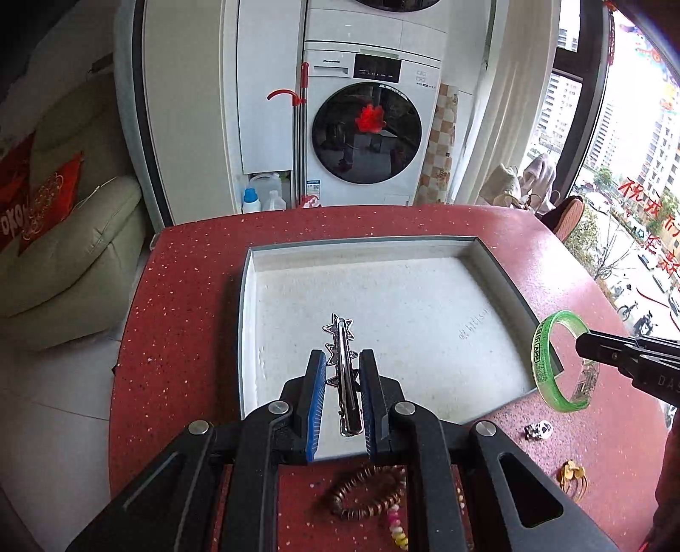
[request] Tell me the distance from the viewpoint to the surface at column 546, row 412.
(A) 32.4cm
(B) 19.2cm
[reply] B
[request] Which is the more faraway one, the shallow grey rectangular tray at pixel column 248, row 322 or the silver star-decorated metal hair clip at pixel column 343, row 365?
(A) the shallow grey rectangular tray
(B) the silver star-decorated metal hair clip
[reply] A
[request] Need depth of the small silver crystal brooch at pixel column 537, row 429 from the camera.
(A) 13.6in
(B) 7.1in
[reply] B
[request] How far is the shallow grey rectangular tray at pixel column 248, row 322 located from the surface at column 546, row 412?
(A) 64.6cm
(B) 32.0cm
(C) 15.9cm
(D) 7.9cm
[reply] B
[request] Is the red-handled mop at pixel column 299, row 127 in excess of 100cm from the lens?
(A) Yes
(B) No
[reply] B
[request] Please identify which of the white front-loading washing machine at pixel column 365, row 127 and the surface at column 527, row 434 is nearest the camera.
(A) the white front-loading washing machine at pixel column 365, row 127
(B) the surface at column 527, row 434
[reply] B
